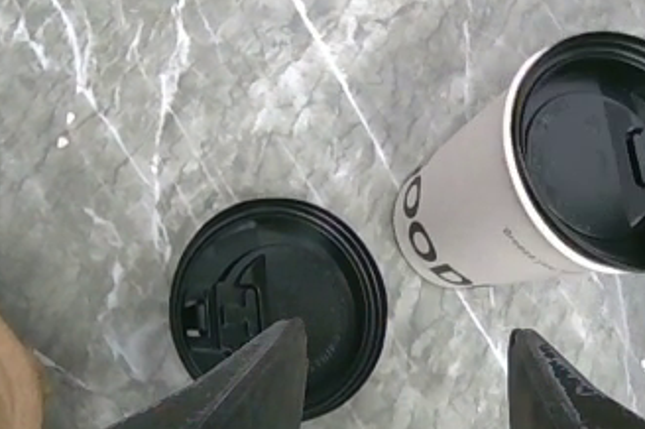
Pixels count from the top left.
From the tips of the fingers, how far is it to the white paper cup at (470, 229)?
0.148 m
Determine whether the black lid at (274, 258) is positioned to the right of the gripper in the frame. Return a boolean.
False
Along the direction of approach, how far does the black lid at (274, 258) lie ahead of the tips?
0.125 m
